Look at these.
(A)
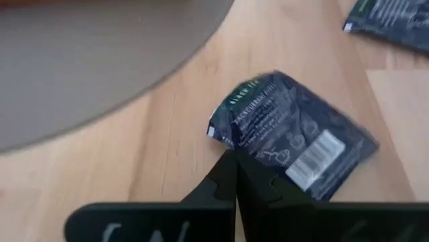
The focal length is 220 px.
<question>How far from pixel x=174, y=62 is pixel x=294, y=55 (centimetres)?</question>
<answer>~8.2cm</answer>
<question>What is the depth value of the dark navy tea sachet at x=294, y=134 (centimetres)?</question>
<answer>~10.7cm</answer>
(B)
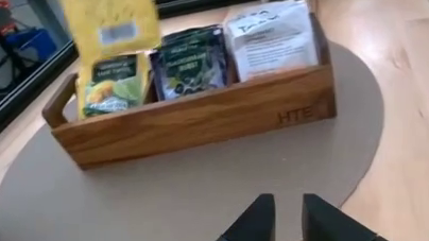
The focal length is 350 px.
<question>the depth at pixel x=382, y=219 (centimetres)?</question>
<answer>~19.5cm</answer>
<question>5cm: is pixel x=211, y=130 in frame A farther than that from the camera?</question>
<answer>yes</answer>
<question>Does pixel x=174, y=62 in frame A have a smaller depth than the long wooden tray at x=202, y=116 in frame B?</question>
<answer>yes</answer>
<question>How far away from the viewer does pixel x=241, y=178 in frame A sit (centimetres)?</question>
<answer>~8.4cm</answer>
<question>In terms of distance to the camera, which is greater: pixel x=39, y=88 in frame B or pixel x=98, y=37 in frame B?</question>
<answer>pixel x=39, y=88 in frame B</answer>
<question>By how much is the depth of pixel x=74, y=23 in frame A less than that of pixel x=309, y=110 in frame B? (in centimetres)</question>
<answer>10.2cm</answer>
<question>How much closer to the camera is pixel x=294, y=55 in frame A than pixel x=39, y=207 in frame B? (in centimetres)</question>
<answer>16.2cm</answer>
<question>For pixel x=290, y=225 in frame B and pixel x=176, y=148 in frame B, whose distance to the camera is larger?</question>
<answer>pixel x=176, y=148 in frame B</answer>
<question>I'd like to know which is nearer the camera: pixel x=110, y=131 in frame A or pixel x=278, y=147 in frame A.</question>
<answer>pixel x=278, y=147 in frame A</answer>
